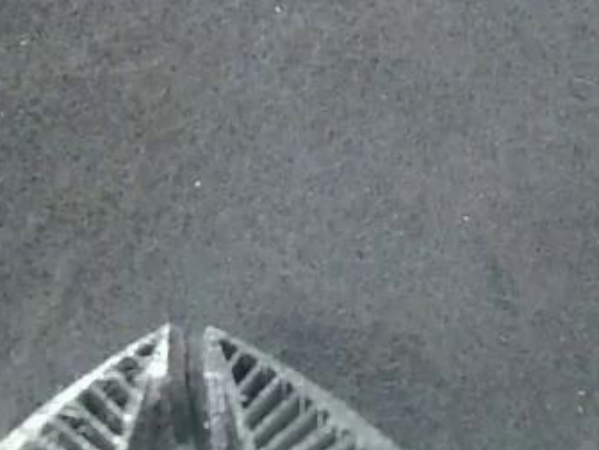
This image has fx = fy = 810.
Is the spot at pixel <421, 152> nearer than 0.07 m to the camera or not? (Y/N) N
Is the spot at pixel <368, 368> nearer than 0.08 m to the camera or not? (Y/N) N
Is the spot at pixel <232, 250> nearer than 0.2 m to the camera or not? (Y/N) Y
